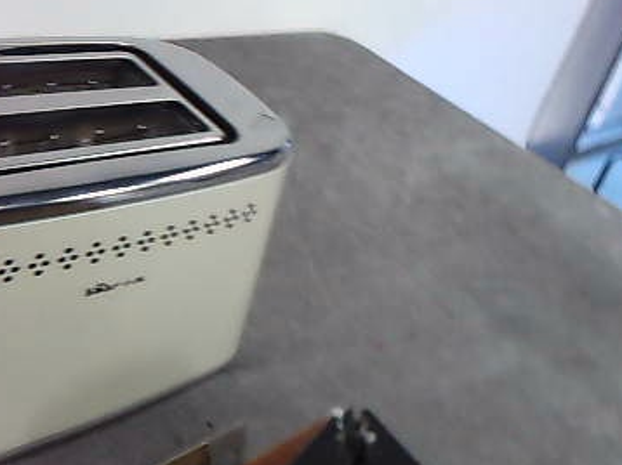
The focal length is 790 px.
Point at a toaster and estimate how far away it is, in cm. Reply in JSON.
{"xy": [30, 221], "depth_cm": 33.7}
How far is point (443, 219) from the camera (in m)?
0.800
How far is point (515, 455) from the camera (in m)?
0.558
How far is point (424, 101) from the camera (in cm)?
103.3
